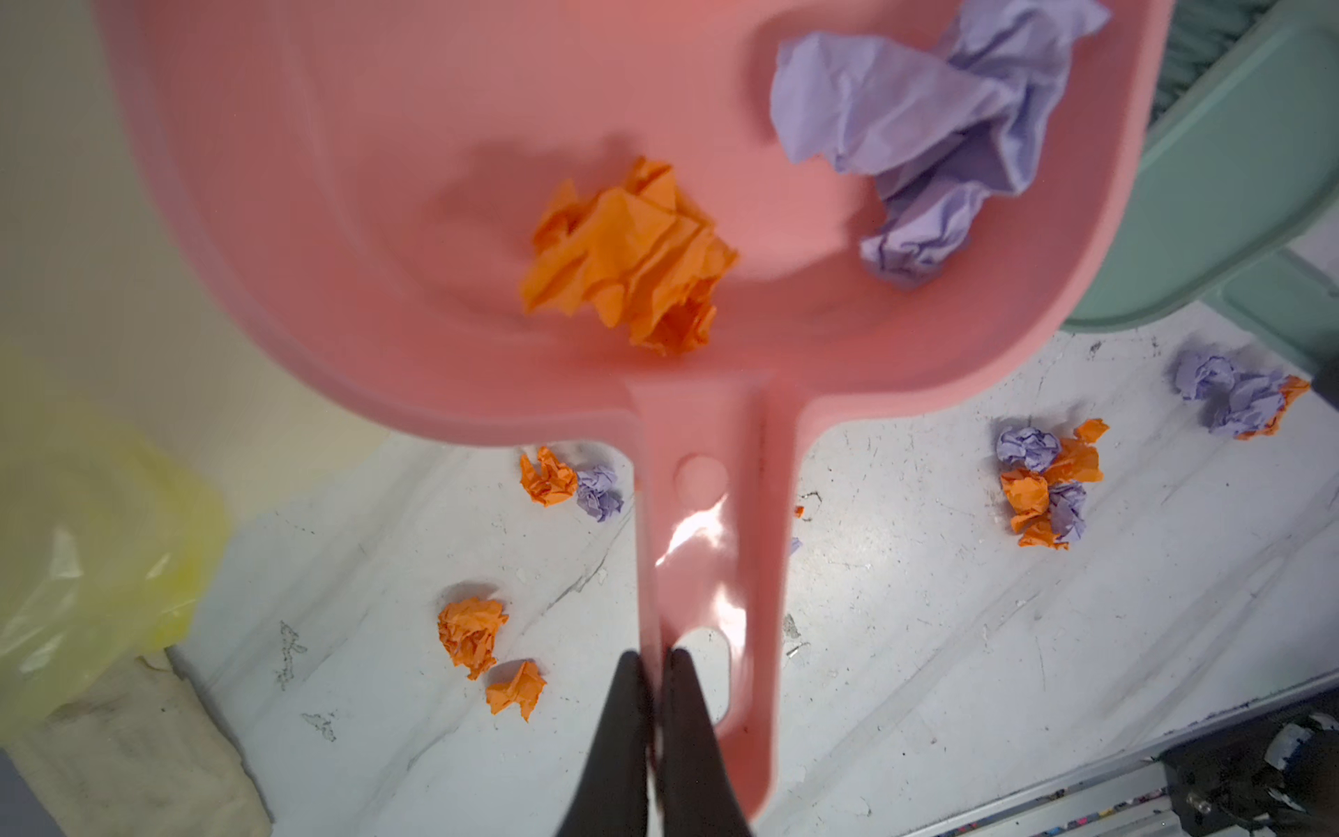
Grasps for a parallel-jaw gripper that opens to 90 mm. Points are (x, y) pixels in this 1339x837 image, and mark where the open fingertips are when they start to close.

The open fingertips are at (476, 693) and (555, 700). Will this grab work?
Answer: Yes

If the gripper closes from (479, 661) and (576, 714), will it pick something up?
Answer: No

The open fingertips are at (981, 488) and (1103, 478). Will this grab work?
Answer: Yes

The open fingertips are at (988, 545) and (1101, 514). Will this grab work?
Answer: Yes

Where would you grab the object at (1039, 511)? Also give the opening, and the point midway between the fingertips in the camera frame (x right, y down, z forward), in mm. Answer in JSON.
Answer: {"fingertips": [[1047, 425], [1047, 552]], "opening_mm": 86, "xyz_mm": [272, 49, 328]}

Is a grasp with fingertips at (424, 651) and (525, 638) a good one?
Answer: Yes

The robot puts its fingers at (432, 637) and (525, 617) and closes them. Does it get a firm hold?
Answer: Yes

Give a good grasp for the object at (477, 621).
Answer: [[427, 605], [516, 654]]

